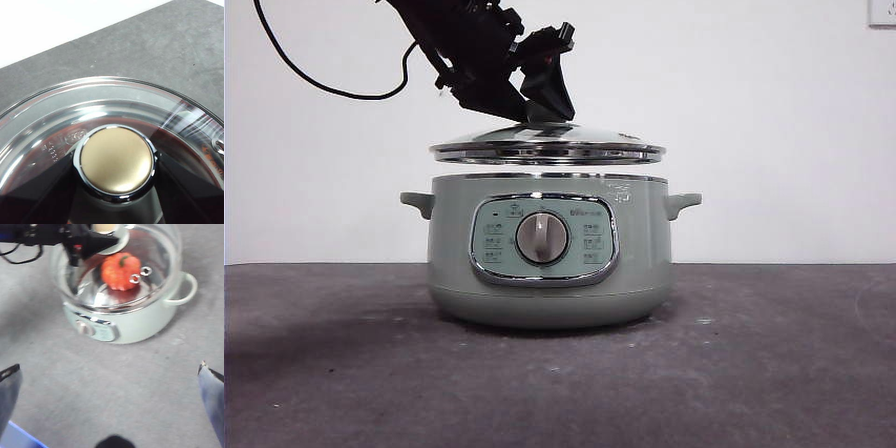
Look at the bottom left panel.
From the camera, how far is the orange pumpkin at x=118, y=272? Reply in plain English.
The distance between the lens and the orange pumpkin at x=118, y=272 is 50.6 centimeters.
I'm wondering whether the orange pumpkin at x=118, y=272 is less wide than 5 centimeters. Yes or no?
No
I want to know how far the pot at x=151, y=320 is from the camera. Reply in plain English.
The z-distance from the camera to the pot at x=151, y=320 is 46.0 centimeters.
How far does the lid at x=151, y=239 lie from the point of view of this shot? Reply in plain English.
As far as I can tell, the lid at x=151, y=239 is 51.7 centimeters from the camera.
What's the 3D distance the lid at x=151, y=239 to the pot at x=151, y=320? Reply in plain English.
The real-world distance between the lid at x=151, y=239 and the pot at x=151, y=320 is approximately 17.6 centimeters.
